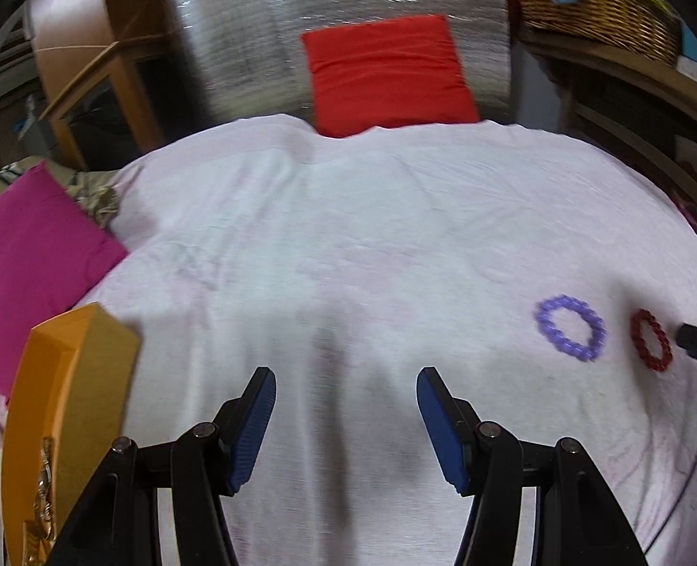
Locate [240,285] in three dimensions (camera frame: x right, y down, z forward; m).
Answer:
(-0.100, 0.001, 0.259)

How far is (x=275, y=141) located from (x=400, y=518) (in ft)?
1.71

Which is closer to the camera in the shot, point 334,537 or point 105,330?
point 334,537

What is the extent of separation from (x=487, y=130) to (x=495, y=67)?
17.46 inches

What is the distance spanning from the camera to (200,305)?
25.0 centimetres

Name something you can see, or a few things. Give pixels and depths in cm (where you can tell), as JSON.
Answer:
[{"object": "wicker basket", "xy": [597, 13]}, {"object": "purple bracelet", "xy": [571, 329]}, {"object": "magenta pillow", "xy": [25, 256]}, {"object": "red bracelet", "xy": [650, 340]}, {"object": "orange box", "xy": [65, 400]}, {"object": "red pillow", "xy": [386, 75], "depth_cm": 57.3}]

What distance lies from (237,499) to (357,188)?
0.34 metres

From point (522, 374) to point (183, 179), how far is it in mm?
557

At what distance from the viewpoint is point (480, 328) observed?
184 mm

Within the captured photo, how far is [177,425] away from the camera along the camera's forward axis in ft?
0.56

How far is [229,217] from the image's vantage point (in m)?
0.37

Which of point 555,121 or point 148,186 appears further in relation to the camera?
point 555,121

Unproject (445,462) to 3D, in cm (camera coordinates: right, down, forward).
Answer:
(3.0, 5.5, 7.4)

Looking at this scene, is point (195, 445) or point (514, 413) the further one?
point (514, 413)

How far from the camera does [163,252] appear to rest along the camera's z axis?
339mm

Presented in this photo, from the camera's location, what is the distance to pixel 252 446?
0.08 metres

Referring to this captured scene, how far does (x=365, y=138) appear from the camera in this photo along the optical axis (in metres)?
0.50

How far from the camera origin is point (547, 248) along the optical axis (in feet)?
0.73
